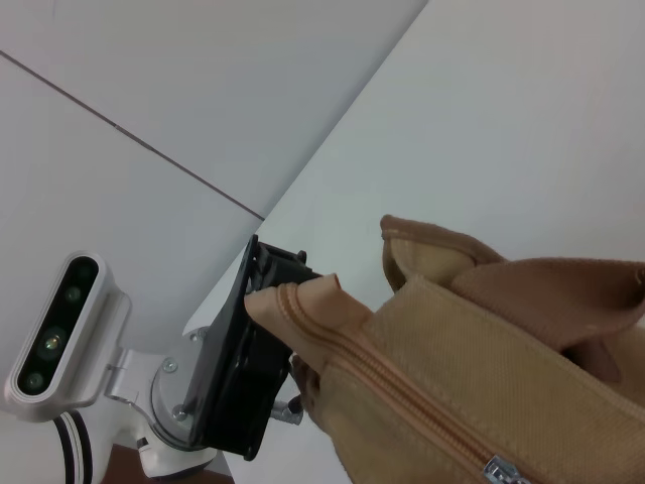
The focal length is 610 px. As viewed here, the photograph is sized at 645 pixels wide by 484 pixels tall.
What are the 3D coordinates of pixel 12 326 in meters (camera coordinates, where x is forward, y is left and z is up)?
(0.712, 0.366, -0.096)

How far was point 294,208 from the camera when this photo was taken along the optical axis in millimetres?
739

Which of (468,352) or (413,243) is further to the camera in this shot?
(413,243)

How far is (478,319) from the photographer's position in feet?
0.67

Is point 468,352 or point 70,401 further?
point 70,401

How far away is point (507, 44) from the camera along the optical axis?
23.78 inches

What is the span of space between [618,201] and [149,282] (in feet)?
1.77

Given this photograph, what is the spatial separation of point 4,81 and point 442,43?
1.484 ft

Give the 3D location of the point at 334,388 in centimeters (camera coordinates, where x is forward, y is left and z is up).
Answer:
(21.0, -0.2, -5.0)

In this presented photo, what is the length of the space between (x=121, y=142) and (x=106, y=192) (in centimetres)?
6.0

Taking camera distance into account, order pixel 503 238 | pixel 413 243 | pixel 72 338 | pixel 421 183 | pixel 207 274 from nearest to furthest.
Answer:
pixel 413 243 < pixel 72 338 < pixel 503 238 < pixel 421 183 < pixel 207 274

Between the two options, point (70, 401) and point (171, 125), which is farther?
point (171, 125)

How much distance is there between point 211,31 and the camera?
0.66m

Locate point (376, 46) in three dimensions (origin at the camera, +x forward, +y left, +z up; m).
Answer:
(0.742, -0.057, 0.238)

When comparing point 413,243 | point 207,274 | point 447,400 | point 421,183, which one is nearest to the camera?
point 447,400

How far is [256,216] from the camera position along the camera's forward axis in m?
0.79

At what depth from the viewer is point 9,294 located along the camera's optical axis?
693mm

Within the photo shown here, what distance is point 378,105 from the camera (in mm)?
712

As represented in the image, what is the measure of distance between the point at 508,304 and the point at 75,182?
573 mm

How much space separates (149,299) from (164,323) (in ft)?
0.15

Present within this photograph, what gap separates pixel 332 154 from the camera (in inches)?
28.95

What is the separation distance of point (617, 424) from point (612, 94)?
0.38m

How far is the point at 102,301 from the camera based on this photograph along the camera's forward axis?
0.35m
